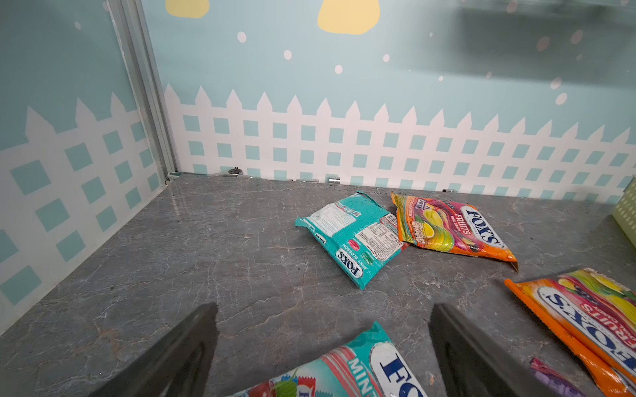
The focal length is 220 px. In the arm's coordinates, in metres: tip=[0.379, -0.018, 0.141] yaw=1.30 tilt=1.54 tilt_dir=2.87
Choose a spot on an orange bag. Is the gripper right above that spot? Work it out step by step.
Orange bag: at (581, 303)
Where the gripper would land: below the image
Gap right in the image ≈ 0.313 m
Gap up in the image ≈ 0.110 m
Image right, in the arm's axes = (cos(yaw), sin(yaw)) = (cos(1.30), sin(1.30)) = (0.267, 0.964)
Image up, in the arm's axes = (-sin(yaw), cos(yaw)) = (-0.964, 0.267)
Move = gap right * image right + gap up * image up = 0.313 * (0.267, 0.964) + 0.110 * (-0.964, 0.267) = (-0.022, 0.331) m
Target = tip + move = (0.379, -0.018) + (-0.022, 0.331) = (0.357, 0.313) m
Length of the move = sqrt((-0.022)^2 + 0.331^2) = 0.332 m
Lined up (within 0.02 m)? 0.332 >= 0.02, so no
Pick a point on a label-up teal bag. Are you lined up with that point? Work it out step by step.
Label-up teal bag: at (354, 228)
Where the gripper would land: below the image
Gap right in the image ≈ 0.055 m
Gap up in the image ≈ 0.198 m
Image right, in the arm's axes = (cos(yaw), sin(yaw)) = (cos(1.30), sin(1.30)) = (0.267, 0.964)
Image up, in the arm's axes = (-sin(yaw), cos(yaw)) = (-0.964, 0.267)
Move = gap right * image right + gap up * image up = 0.055 * (0.267, 0.964) + 0.198 * (-0.964, 0.267) = (-0.176, 0.106) m
Target = tip + move = (0.379, -0.018) + (-0.176, 0.106) = (0.203, 0.088) m
Length of the move = sqrt((-0.176)^2 + 0.106^2) = 0.205 m
Lined up (within 0.02 m)? 0.205 >= 0.02, so no
